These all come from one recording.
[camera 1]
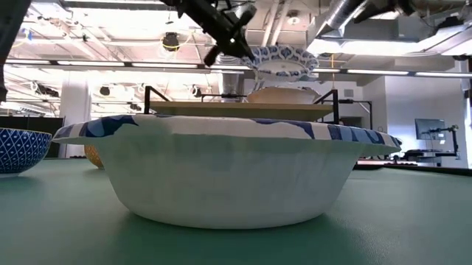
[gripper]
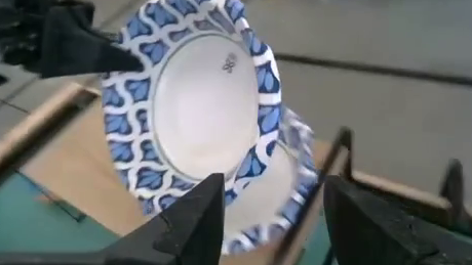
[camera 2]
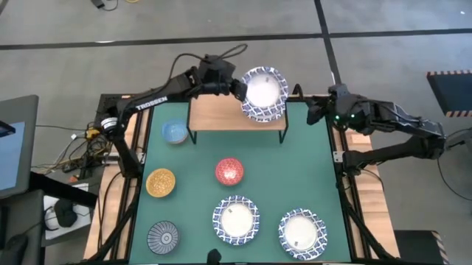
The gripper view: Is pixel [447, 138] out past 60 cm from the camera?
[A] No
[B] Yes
[B]
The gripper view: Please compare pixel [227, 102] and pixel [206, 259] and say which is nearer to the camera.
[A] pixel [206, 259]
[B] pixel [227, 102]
[A]
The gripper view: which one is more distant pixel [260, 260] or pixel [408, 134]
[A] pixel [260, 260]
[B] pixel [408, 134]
[B]
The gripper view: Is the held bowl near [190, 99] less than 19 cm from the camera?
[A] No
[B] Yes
[A]
